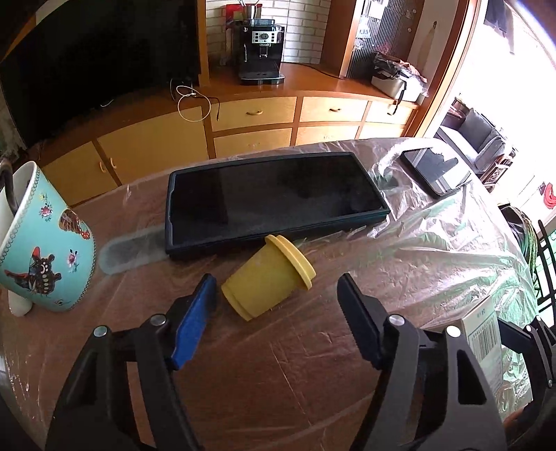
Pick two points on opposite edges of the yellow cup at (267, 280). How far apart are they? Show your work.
Actual size: about 2.7 cm
Endpoints: (247, 260), (285, 298)
Size in the image = sqrt((285 - 247)^2 + (298 - 260)^2) = 54 px
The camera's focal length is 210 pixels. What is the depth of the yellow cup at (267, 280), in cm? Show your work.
Distance = focal length * actual size / size in the image = 210 * 2.7 / 54 = 10.5 cm
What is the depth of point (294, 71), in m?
1.062
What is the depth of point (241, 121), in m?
0.950
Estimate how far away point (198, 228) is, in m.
0.123
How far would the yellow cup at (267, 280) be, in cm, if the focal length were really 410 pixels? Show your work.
Distance = focal length * actual size / size in the image = 410 * 2.7 / 54 = 20.5 cm
